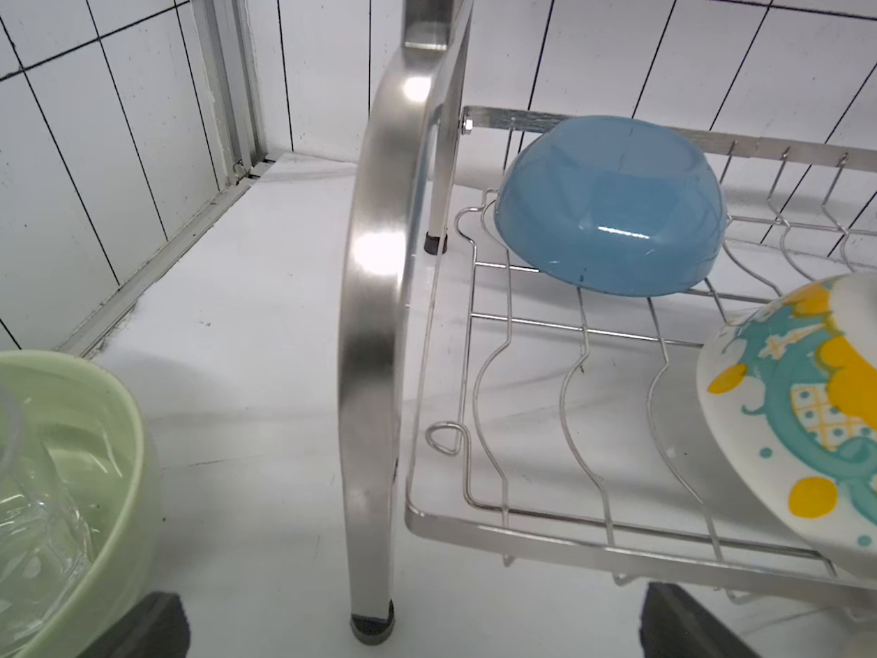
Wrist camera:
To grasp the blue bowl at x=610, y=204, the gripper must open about 0.094 m.
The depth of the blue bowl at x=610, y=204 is 0.191 m.
